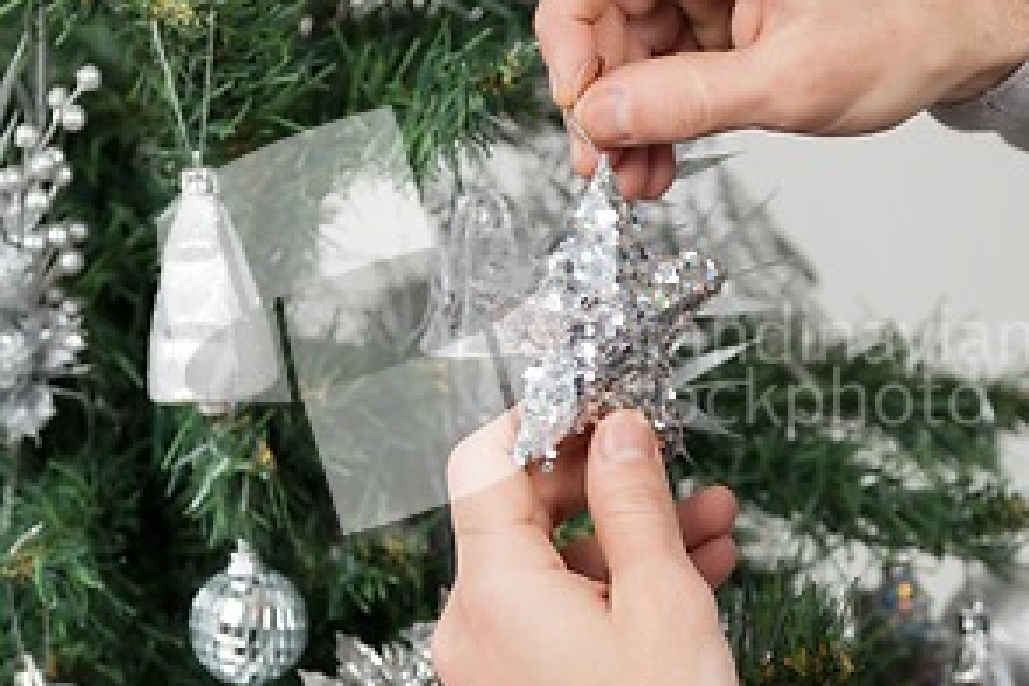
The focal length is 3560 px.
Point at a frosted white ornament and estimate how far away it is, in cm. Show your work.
Location: (208, 309)
Edges: (194, 166), (218, 407)
Apparent size = √((218 − 194)² + (407 − 166)²) = 242 px
True size ≈ 9.4 cm
Distance = focal length × true size ÷ apparent size = 3560 × 9.4 ÷ 242 = 138.3 cm
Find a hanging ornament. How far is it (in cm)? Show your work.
Location: (603, 323)
Edges: (547, 463), (635, 211)
Apparent size = √((635 − 547)² + (463 − 211)²) = 267 px
True size ≈ 9.5 cm
Distance = focal length × true size ÷ apparent size = 3560 × 9.5 ÷ 267 = 126.7 cm
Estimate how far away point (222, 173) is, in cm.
142.3
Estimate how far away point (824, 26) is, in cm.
131.1
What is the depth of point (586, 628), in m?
1.18
